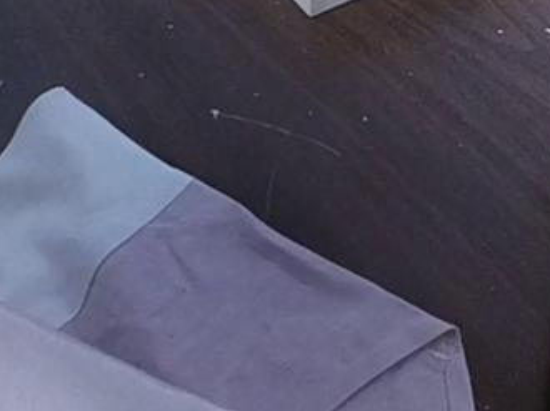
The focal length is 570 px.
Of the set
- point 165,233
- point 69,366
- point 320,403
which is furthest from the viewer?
point 165,233

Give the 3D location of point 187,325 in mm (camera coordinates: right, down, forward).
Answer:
(-29, 39, 181)

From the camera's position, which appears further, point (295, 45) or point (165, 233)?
point (295, 45)

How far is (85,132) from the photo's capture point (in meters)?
0.212

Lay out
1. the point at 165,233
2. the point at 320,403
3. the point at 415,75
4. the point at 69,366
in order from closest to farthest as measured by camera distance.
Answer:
the point at 69,366
the point at 320,403
the point at 165,233
the point at 415,75

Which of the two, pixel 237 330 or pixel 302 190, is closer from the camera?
pixel 237 330

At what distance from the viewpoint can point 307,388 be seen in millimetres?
171

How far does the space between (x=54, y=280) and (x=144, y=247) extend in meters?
0.035

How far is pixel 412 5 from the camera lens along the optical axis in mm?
244

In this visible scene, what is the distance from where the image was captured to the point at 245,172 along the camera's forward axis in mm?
208

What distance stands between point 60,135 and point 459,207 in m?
0.154

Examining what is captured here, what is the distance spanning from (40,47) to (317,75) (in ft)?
0.431

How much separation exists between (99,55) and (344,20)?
0.361 feet

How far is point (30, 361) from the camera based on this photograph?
11.6 cm

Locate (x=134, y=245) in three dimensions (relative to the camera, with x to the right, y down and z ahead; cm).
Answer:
(-4.8, 1.3, 19.0)

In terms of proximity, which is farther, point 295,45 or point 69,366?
point 295,45

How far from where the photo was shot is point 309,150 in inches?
8.29

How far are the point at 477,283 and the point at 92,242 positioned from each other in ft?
0.438

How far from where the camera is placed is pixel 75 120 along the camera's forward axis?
216mm

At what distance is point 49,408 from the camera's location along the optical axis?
0.380 ft

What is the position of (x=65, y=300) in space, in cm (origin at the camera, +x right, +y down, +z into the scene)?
(-7.3, 3.2, 18.5)

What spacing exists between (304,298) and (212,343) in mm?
33

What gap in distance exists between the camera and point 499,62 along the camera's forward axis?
22.7cm
